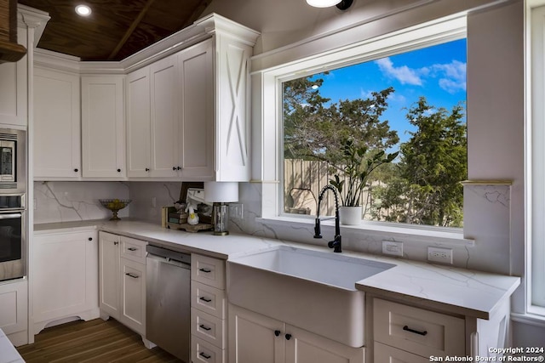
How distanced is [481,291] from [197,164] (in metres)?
2.06

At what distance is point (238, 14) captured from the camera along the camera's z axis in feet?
10.3

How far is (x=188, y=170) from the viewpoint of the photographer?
300 cm

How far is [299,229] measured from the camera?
8.75 ft

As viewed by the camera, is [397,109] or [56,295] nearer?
[397,109]

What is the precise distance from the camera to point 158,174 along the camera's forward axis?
334 cm

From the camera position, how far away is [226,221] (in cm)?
298

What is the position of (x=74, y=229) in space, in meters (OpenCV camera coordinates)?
(-1.76, 0.43, 3.38)

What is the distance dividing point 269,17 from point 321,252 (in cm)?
181

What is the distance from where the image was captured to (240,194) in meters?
3.12

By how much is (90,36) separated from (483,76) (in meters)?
3.42

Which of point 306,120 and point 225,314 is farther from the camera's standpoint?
point 306,120

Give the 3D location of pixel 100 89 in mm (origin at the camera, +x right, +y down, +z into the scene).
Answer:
(-1681, -901, 3719)

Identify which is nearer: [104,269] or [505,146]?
[505,146]

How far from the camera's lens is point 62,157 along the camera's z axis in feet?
11.7

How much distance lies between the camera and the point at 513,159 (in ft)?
5.83

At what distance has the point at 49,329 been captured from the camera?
3.31 meters

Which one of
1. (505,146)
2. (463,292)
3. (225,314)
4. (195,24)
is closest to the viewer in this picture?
(463,292)

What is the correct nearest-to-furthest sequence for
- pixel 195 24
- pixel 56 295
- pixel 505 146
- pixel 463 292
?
pixel 463 292
pixel 505 146
pixel 195 24
pixel 56 295

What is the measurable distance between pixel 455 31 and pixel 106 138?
3143 millimetres

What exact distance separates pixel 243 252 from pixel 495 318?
4.38ft

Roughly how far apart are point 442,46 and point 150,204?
3192mm

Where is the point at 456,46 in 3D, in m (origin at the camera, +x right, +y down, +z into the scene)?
(1.04, -0.76, 2.14)
